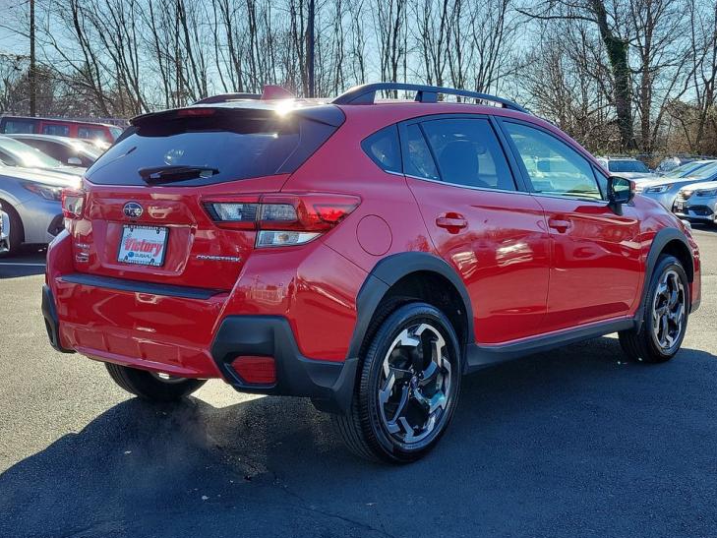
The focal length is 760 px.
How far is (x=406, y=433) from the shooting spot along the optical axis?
3.49m

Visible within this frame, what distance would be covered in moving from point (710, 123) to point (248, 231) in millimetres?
36342

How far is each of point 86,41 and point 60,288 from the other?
2977 cm

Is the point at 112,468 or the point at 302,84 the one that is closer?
the point at 112,468

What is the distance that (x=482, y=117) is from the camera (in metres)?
4.21

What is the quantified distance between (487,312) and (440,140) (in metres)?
0.90

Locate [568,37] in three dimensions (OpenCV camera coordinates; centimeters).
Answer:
(915, -1005, 3314)

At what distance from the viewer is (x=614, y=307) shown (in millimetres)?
4860

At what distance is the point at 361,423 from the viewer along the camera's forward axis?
326 centimetres

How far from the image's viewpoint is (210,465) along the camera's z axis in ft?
11.3

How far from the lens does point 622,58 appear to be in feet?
109

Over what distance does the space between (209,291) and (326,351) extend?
1.73 feet

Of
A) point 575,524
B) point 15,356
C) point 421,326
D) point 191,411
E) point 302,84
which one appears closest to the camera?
point 575,524

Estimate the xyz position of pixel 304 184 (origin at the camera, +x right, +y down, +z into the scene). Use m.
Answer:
(-0.22, -0.34, 3.05)

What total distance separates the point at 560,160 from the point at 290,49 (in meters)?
27.9

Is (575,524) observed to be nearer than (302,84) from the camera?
Yes

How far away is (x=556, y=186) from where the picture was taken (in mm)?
4511

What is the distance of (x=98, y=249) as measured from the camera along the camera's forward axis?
3456 mm

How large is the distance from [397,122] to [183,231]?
1164 millimetres

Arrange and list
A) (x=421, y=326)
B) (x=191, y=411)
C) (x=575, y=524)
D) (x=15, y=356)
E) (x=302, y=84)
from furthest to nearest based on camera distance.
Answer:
(x=302, y=84) > (x=15, y=356) > (x=191, y=411) > (x=421, y=326) > (x=575, y=524)

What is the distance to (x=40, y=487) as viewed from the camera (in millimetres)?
3203

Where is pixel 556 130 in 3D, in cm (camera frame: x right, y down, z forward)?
(123, -86, 474)

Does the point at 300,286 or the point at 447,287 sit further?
the point at 447,287
